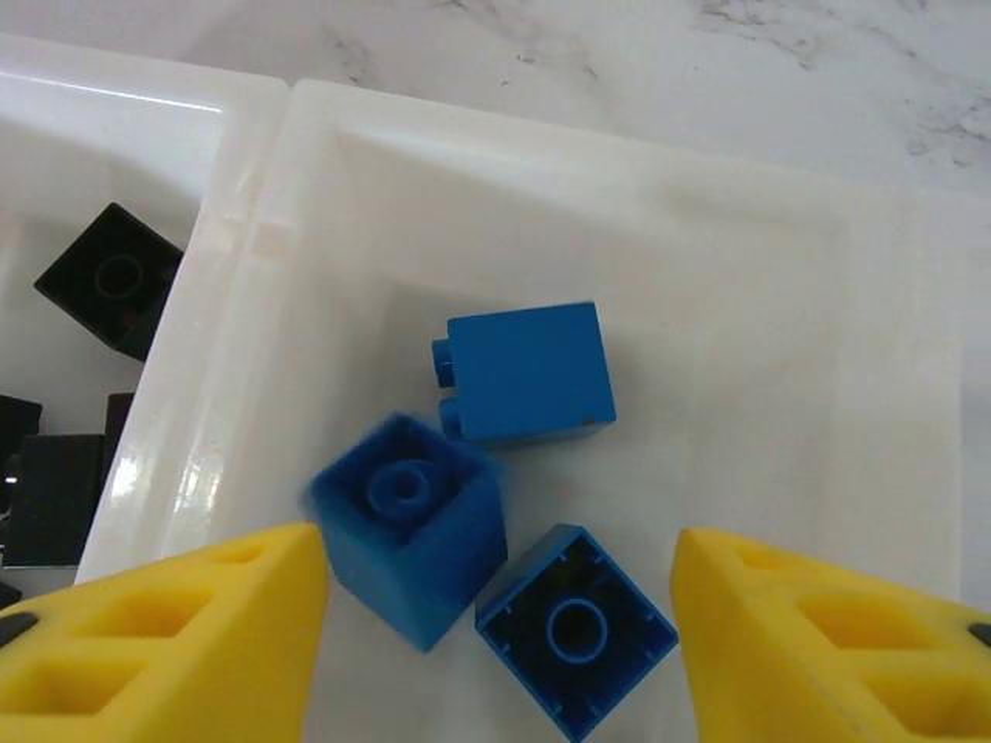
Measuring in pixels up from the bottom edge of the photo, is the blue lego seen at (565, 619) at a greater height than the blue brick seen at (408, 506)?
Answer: No.
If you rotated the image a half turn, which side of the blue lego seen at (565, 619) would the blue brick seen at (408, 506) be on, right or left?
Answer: Right.
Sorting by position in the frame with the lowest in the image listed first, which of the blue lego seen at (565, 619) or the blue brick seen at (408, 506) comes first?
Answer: The blue lego.
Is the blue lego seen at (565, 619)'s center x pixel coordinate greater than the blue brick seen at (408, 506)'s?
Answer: Yes.
